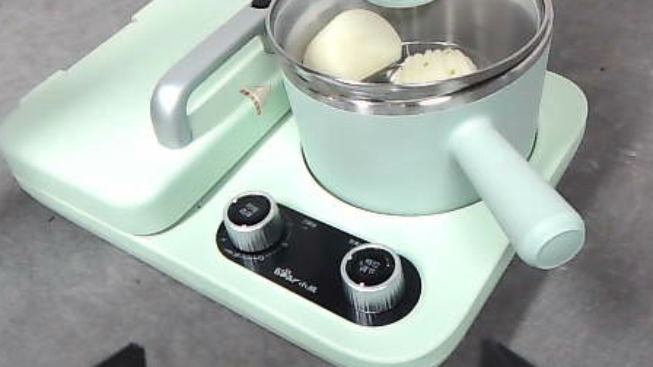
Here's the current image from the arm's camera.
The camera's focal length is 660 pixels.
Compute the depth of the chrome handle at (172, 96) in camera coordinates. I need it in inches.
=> 15.8in from the camera.
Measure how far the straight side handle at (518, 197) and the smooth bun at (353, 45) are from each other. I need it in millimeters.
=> Approximately 151mm.
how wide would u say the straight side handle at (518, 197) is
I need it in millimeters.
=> The straight side handle at (518, 197): about 28mm.
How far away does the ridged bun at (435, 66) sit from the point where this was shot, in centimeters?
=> It's about 38.6cm away.
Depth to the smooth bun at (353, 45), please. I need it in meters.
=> Somewhere near 0.401m.
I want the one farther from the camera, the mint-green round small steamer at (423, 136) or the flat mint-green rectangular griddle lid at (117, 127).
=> The flat mint-green rectangular griddle lid lies farther out.
